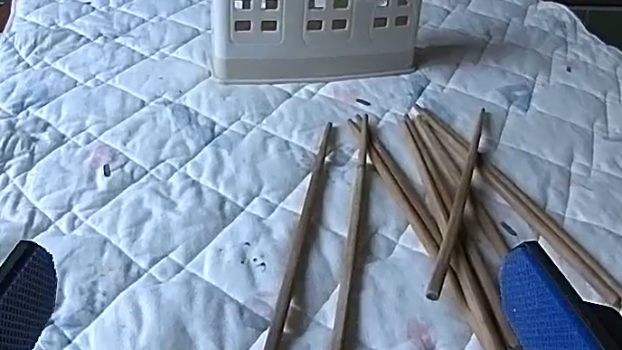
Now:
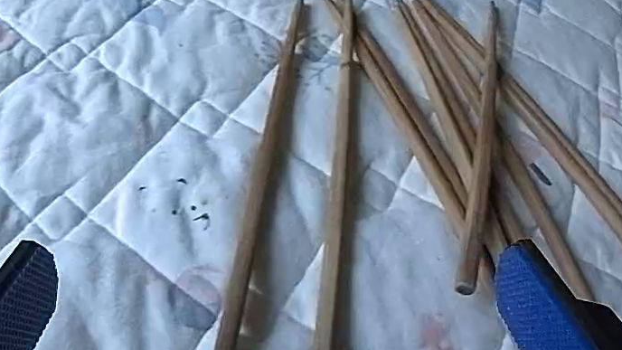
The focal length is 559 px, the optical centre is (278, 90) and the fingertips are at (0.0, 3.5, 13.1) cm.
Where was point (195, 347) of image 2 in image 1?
[256, 339]
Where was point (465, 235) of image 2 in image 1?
[436, 266]
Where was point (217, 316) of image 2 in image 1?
[270, 322]
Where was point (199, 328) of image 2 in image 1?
[258, 329]
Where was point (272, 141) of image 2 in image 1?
[307, 218]
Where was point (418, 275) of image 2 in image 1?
[407, 296]
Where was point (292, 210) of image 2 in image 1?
[321, 259]
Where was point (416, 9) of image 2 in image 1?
[419, 122]
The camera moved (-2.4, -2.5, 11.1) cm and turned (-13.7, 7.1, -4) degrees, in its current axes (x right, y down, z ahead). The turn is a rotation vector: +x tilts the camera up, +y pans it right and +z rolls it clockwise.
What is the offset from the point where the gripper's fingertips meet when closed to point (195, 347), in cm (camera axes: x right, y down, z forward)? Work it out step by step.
In image 1: (256, 339)
Lens distortion: noticeable, but triangulation still works here
Without the rotation = (256, 339) rotated by (13.7, -7.1, 4) degrees = (178, 190)
Parallax in y = 190 − 347 = -157 px
Pixels from centre = 190 − 90 = 100 px
Depth = (focal length × move down − pixels from centre × move ahead) ÷ parallax = (559 × (-2.5) − 100 × 11.1) ÷ (-157) = (-1397.5 − 1110) ÷ (-157) = -2507.5 ÷ (-157) = 16.0 cm
Right of the camera ≈ -2.6 cm
Down from the camera ≈ 8.0 cm
From the fingertips = (right, down, depth) − fingertips = (-2.6, 8.0, 16.0) − (0.0, 3.5, 13.1) = (-2.6, 4.5, 2.9) cm
Would the fingertips close on that exact spot? no
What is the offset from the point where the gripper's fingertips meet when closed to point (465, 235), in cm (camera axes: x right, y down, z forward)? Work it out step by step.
In image 1: (436, 266)
Lens distortion: noticeable, but triangulation still works here
Without the rotation = (436, 266) rotated by (13.7, -7.1, 4) degrees = (351, 132)
Parallax in x = 351 − 465 = -114 px
Pixels from centre = 351 − 278 = 73 px
Depth = (focal length × move right − pixels from centre × move ahead) ÷ parallax = (559 × (-2.4) − 73 × 11.1) ÷ (-114) = (-1341.6 − 810.3) ÷ (-114) = -2151.9 ÷ (-114) = 18.9 cm
Right of the camera ≈ 6.7 cm
Down from the camera ≈ 5.2 cm
From the fingertips = (right, down, depth) − fingertips = (6.7, 5.2, 18.9) − (0.0, 3.5, 13.1) = (6.7, 1.7, 5.8) cm
Would the fingertips close on that exact spot? no
